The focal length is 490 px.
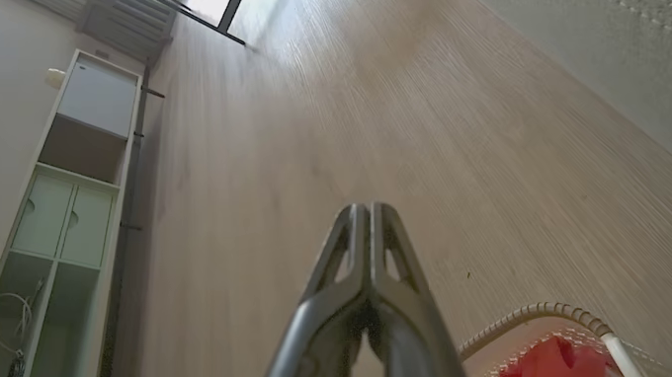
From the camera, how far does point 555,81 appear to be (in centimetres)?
61.2

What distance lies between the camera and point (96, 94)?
2.35m

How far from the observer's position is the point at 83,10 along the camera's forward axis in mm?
3288

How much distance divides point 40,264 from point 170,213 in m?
0.45

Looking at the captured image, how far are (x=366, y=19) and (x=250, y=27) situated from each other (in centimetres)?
86.3

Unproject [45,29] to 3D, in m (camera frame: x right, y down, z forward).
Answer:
(-1.908, -1.053, 3.202)

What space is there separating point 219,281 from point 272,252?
27.5 cm

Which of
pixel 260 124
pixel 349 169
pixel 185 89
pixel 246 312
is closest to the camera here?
pixel 349 169

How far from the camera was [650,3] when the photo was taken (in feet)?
0.63

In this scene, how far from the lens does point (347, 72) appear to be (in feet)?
3.62

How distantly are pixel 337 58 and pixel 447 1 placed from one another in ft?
1.18

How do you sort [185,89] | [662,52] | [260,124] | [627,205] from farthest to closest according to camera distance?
[185,89], [260,124], [627,205], [662,52]

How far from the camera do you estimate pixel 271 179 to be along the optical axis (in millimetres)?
1270

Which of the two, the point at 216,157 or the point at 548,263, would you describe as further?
the point at 216,157

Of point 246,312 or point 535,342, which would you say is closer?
point 535,342

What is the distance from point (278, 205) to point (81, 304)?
104.7 cm

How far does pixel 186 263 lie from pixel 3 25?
8.011 feet

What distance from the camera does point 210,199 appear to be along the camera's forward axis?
1619 mm

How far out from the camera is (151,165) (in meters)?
2.47

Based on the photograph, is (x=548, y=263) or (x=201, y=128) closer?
(x=548, y=263)

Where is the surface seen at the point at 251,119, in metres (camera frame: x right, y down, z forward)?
(-0.263, -0.217, 1.531)

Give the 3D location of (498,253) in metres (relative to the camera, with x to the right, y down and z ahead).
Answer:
(0.207, 0.082, 0.620)

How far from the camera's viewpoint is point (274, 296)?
1.08m
